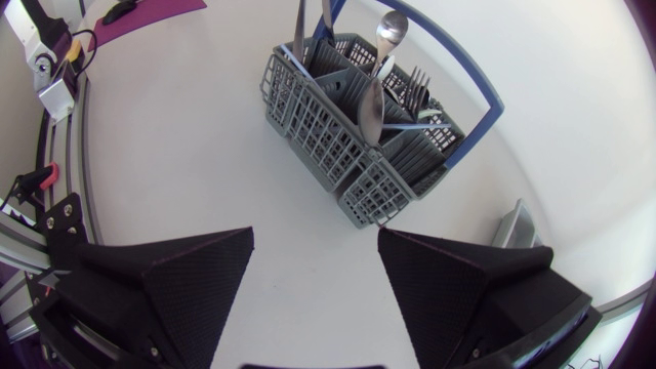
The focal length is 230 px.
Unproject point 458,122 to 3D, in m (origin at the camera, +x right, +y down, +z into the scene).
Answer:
(0.342, -0.123, 0.486)

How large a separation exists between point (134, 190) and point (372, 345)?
350 millimetres

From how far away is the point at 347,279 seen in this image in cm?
25.4

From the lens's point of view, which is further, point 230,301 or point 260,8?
point 260,8

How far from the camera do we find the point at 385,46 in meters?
0.275

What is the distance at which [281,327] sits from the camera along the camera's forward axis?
208 millimetres

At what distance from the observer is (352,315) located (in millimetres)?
233

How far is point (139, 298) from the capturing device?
35mm

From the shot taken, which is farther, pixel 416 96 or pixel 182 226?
pixel 416 96

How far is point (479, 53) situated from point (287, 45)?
1.992 feet

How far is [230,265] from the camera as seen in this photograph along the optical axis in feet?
0.270

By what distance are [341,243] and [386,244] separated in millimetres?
185

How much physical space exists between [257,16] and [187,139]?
1.297ft

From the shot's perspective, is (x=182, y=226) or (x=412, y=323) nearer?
(x=412, y=323)

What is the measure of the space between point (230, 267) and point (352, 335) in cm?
21.8

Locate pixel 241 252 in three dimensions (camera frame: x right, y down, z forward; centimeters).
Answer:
(-3.3, 3.5, 9.3)

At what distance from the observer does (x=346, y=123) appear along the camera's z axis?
203mm

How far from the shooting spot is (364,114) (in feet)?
0.521

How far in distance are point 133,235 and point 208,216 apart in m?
0.102

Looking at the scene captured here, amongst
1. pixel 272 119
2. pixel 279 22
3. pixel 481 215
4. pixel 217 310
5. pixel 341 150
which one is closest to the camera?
pixel 217 310

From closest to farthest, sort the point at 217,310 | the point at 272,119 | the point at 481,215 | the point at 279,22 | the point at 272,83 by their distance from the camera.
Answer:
the point at 217,310 → the point at 272,83 → the point at 272,119 → the point at 481,215 → the point at 279,22

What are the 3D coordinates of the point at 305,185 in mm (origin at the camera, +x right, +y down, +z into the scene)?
(-16, 16, 297)

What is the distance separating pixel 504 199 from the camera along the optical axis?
16.34 inches
